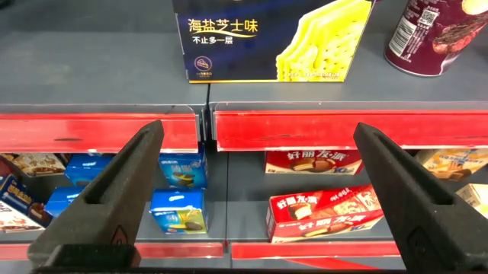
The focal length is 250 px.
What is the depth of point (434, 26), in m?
0.227
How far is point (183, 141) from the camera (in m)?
0.258
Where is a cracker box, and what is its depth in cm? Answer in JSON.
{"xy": [261, 41], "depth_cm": 22.3}
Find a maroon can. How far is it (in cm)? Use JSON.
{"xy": [441, 23], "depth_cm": 22.4}
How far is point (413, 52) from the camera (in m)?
0.250
